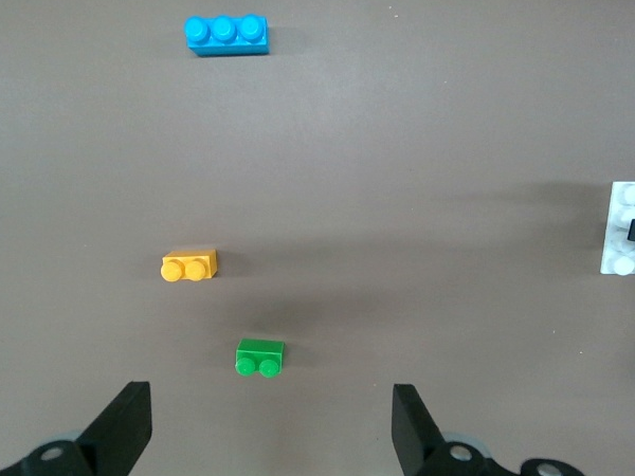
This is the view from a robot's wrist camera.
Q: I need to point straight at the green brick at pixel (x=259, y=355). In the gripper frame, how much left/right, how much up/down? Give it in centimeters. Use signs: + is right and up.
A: (-4.5, -13.4)
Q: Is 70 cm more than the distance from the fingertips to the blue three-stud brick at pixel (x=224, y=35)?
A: yep
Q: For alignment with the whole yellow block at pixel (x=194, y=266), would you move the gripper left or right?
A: left
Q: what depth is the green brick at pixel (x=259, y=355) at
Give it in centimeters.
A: 56.3
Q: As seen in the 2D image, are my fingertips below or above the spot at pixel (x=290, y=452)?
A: above
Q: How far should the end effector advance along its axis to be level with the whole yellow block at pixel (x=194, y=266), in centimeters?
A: 35.8
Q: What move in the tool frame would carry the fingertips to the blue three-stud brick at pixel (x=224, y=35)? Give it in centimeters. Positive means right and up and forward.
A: (-7.7, 27.0, 33.4)
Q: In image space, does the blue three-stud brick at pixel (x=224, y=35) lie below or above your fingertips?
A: above
